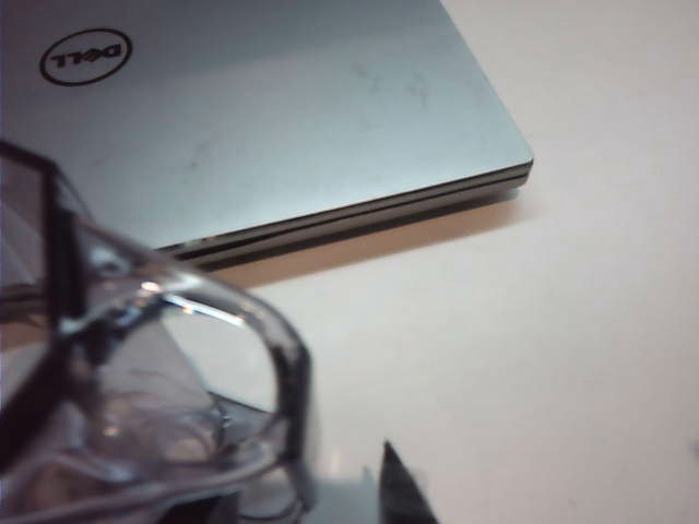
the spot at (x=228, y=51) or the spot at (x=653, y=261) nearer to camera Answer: The spot at (x=653, y=261).
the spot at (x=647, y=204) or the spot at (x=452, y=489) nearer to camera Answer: The spot at (x=452, y=489).
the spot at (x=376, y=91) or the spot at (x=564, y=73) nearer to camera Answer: The spot at (x=376, y=91).
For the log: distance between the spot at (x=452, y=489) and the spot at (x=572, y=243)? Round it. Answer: 10 centimeters.
